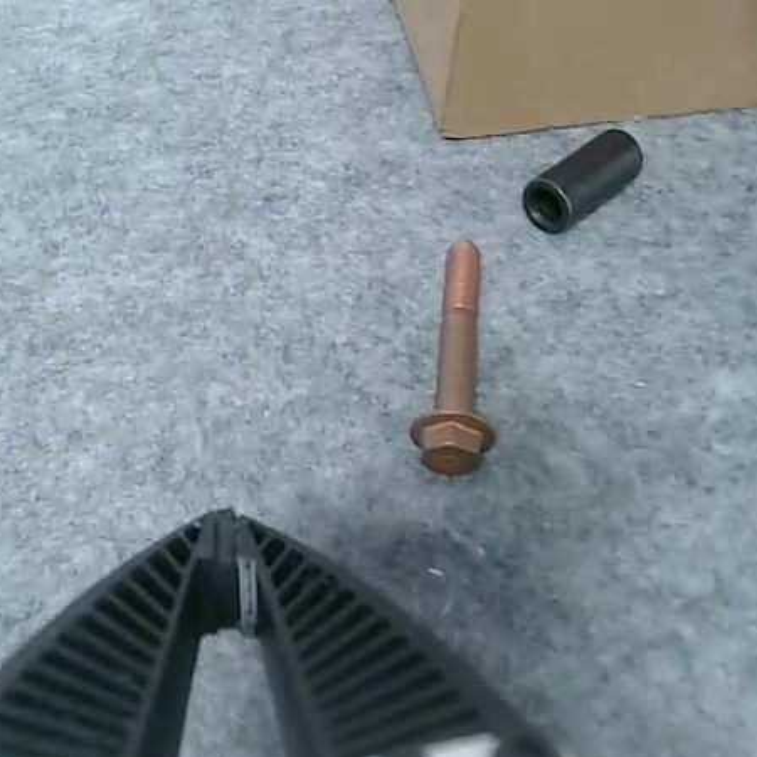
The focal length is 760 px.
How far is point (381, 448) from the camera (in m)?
0.201
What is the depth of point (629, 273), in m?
0.226
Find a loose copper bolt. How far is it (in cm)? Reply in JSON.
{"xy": [456, 362], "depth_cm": 20.1}
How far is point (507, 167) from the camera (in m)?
0.251
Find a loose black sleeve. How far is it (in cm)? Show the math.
Pixel: (582, 180)
Edge pixels: (566, 156), (600, 206)
Size in the image = sqrt((600 - 566)**2 + (206 - 156)**2) = 60 px
Physical size ~ 1.8 cm
Distance = focal length * physical size / size in the image = 760 * 1.8 / 60 = 22.8 cm
